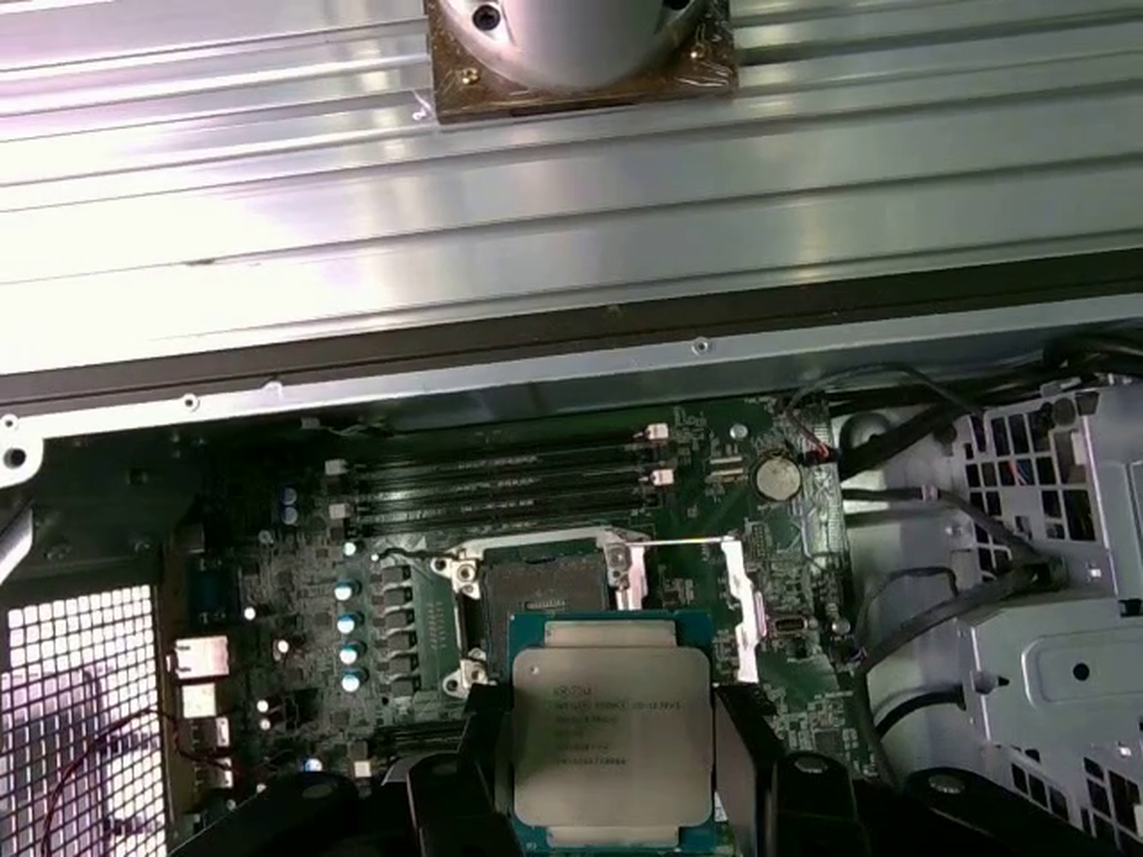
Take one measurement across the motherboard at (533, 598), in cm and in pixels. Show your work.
Real size ≈ 30.3 cm
Opposite edges: (191, 614), (849, 584)
Apparent size = √((849 − 191)² + (614 − 584)²) = 659 px
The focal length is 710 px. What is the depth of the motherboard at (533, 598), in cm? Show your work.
Distance from the camera = focal length × real size ÷ apparent size = 710 × 30.3 ÷ 659 = 32.6 cm
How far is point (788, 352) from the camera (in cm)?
18.8
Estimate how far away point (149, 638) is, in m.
0.292
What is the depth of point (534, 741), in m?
0.148
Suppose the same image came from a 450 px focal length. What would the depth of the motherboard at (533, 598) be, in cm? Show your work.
Distance from the camera = focal length × real size ÷ apparent size = 450 × 30.3 ÷ 659 = 20.7 cm
